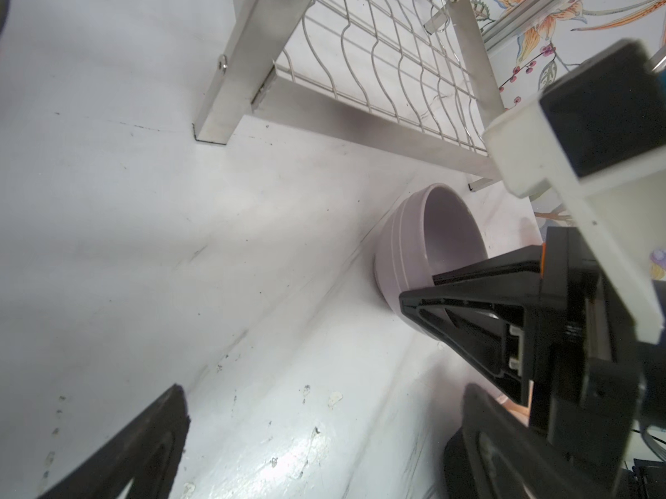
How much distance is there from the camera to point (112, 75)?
151mm

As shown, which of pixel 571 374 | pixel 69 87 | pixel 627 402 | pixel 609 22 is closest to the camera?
pixel 627 402

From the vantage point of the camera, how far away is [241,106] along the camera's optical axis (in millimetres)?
151

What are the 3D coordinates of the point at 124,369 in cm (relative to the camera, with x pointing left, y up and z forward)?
(9.7, -5.2, 12.9)

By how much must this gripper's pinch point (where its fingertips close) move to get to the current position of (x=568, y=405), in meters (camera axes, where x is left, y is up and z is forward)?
(-0.091, -0.006, 0.013)

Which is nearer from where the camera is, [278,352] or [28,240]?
[28,240]

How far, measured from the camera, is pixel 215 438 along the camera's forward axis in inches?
5.77

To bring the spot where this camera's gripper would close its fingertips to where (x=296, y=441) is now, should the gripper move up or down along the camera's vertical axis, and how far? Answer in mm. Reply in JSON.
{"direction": "down", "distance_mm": 61}

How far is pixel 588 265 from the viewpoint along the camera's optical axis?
0.131 metres

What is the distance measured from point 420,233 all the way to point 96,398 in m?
0.190

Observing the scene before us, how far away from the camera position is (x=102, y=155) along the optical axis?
0.141 metres

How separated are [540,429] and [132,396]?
0.183 meters

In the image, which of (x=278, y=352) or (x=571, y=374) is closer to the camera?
(x=571, y=374)

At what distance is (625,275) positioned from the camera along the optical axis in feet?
0.332

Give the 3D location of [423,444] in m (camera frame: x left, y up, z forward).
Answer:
(-0.076, -0.152, 0.241)

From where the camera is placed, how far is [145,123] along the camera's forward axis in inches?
6.20

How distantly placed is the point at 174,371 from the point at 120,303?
4.1 cm

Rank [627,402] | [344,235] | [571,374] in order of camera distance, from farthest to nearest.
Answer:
1. [344,235]
2. [571,374]
3. [627,402]

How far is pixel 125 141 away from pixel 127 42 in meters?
0.062

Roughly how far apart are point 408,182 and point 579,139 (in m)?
0.228

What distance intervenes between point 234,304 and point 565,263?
6.81 inches

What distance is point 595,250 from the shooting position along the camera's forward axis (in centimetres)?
10.4

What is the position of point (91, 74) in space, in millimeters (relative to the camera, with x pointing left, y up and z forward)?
(130, 88, 145)

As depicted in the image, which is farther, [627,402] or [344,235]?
[344,235]

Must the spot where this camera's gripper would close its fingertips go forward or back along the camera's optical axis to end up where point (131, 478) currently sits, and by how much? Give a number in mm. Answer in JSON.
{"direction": "back", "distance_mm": 26}

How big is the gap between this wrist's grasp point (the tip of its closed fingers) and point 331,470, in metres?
0.122

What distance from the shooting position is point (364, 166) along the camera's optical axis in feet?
0.901
